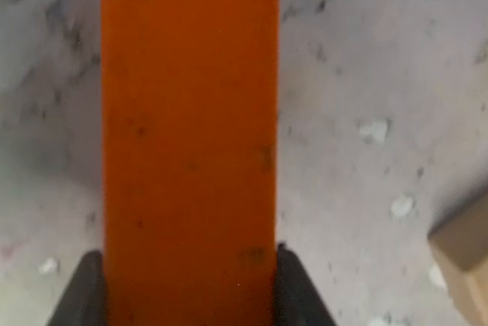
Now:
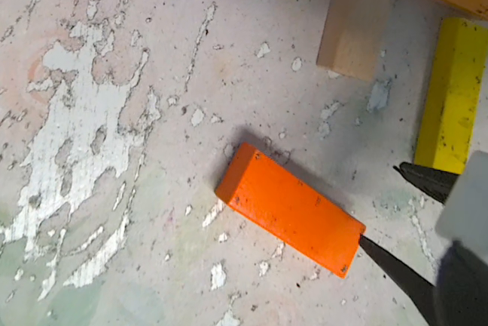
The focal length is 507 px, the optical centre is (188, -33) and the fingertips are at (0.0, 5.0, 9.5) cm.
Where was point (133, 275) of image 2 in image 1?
out of view
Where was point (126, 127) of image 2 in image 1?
[67, 18]
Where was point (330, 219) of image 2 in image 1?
out of view
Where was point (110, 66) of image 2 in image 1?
out of view
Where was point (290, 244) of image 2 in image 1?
out of view
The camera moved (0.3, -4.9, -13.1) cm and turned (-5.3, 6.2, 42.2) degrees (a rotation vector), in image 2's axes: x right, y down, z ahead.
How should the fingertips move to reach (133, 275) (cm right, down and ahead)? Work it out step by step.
Same point in image 1: out of view, so can't triangulate
Depth by eye ≈ 23.5 cm
Right of the camera ≈ -2.5 cm
Down from the camera ≈ 13.2 cm
Offset = (right, down, depth) − fingertips = (-2.5, 13.2, 23.5) − (0.0, 5.0, 9.5) = (-2.5, 8.2, 14.0) cm
Between the fingers? no
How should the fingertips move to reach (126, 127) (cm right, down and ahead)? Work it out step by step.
Same point in image 1: (67, 18)
Lens distortion: small, but non-square pixels can throw off triangulation
Depth by eye ≈ 23.3 cm
Right of the camera ≈ -2.8 cm
Down from the camera ≈ 6.8 cm
Offset = (right, down, depth) − fingertips = (-2.8, 6.8, 23.3) − (0.0, 5.0, 9.5) = (-2.8, 1.8, 13.8) cm
Between the fingers? no
